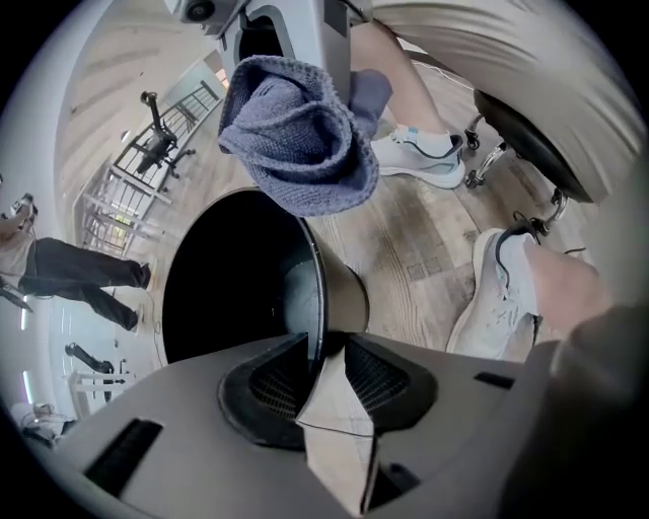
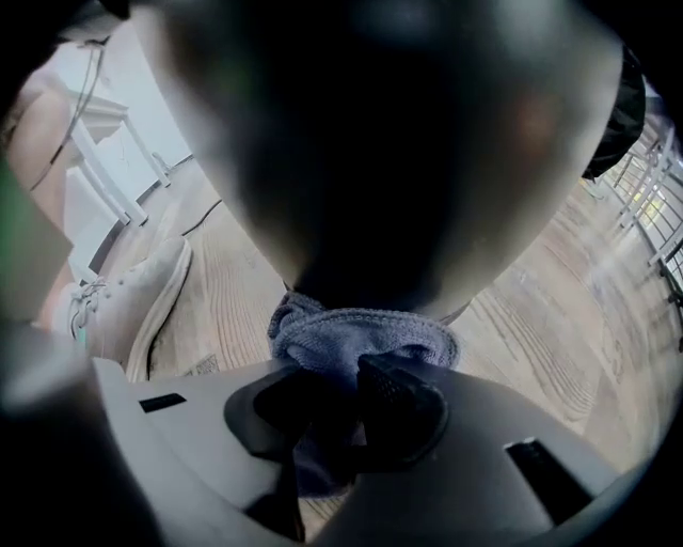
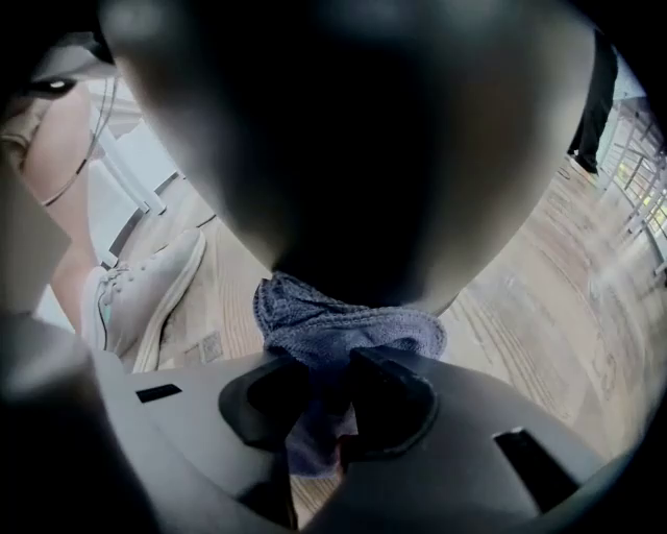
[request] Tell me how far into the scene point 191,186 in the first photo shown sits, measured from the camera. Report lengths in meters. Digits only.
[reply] 0.914
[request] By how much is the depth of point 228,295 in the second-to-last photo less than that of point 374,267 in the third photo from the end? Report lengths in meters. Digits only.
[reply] 0.151
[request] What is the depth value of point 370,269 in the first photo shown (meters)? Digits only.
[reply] 0.315
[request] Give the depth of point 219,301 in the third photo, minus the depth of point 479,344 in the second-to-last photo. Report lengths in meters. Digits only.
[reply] 0.079
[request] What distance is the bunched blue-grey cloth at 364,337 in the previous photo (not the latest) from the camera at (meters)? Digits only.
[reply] 0.090
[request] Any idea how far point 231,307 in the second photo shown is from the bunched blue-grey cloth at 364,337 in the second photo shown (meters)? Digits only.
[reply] 0.148
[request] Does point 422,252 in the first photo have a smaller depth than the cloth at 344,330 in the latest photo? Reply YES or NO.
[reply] NO.
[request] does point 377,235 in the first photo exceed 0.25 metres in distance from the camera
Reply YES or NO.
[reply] YES.
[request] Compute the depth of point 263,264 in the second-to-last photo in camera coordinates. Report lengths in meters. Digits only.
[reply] 0.181
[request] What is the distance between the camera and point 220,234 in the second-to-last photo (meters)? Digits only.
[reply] 0.230
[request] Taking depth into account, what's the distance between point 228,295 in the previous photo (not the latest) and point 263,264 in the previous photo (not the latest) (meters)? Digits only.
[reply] 0.054
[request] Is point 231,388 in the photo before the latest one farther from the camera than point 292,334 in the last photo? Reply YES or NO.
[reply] NO.
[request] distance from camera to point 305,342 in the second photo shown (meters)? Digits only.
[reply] 0.087
